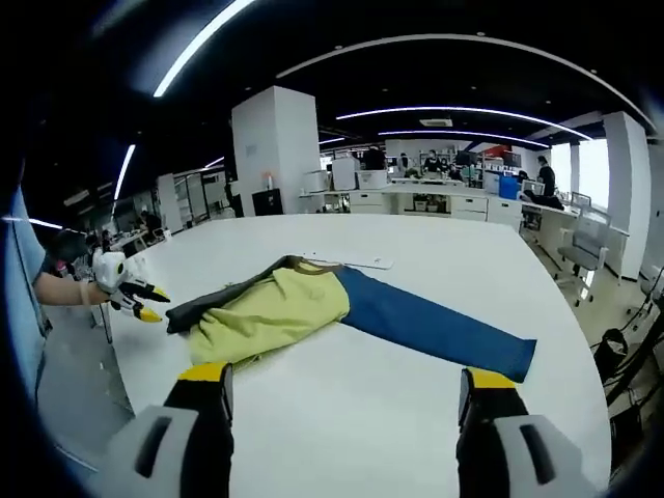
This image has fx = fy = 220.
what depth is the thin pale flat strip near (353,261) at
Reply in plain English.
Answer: The estimated depth of the thin pale flat strip near (353,261) from the camera is 57.8 centimetres.
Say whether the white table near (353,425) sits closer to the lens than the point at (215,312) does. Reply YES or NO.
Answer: YES
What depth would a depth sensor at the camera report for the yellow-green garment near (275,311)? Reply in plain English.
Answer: The yellow-green garment near (275,311) has a depth from the camera of 38.4 centimetres.
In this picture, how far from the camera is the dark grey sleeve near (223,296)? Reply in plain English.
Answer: The camera sees the dark grey sleeve near (223,296) at a depth of 40.4 centimetres.
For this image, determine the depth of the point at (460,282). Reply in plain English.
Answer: Looking through the camera, the point at (460,282) is about 42.6 centimetres away.
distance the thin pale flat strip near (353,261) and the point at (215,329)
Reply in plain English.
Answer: In the real scene, the thin pale flat strip near (353,261) and the point at (215,329) are separated by 37.4 centimetres, point to point.
